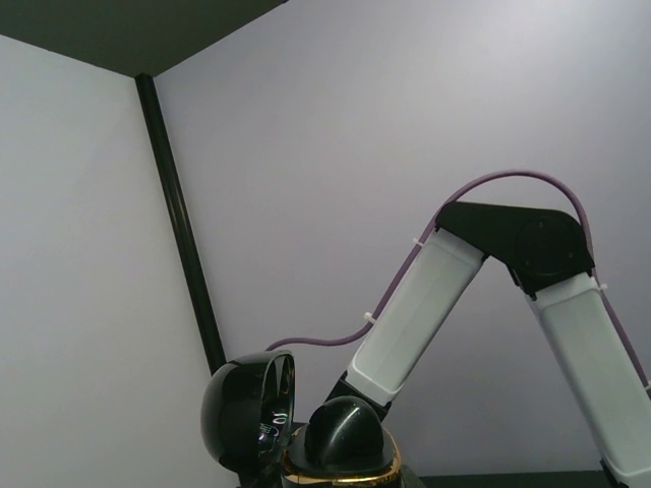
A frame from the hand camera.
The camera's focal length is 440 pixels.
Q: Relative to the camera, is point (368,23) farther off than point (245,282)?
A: nope
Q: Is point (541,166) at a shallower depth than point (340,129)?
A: yep
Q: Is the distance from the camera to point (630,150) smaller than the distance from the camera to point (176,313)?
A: yep
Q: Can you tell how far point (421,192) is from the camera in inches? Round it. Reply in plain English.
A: The depth at point (421,192) is 31 inches.
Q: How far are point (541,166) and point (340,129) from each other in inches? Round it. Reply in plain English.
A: Point (541,166) and point (340,129) sit about 14 inches from each other.
